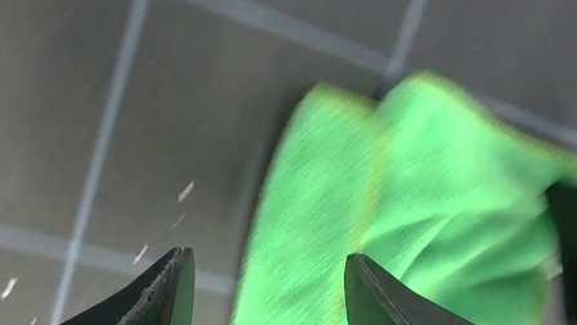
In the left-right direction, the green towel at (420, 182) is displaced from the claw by 6.3 cm right.
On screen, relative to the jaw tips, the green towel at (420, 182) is higher.
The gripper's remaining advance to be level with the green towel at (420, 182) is 6.1 cm.
